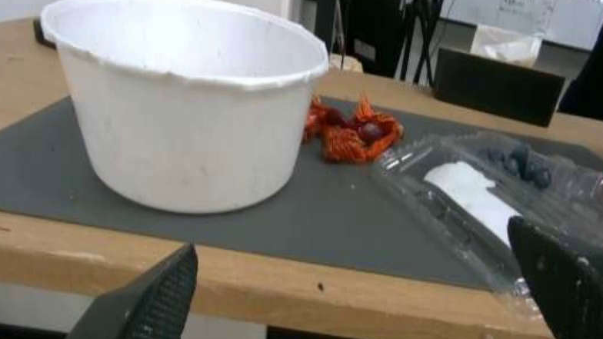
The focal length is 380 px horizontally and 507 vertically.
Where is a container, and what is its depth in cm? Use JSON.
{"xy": [189, 86], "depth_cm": 23.5}
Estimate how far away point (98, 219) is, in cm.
26.7
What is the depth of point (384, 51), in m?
2.707
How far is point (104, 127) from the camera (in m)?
0.260
